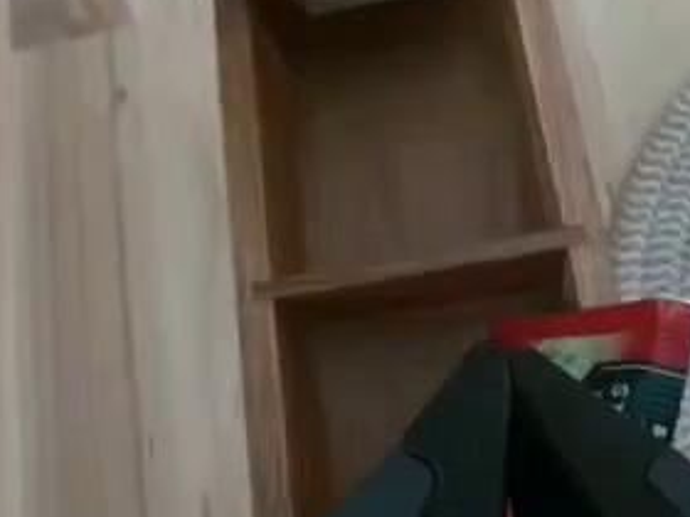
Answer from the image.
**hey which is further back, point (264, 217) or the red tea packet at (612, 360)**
point (264, 217)

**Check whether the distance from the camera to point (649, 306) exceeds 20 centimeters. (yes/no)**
no

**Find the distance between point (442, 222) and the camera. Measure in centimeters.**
21.1

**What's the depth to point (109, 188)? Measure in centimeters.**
24.2

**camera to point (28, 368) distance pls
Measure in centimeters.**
23.2

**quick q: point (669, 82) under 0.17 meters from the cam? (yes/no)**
no

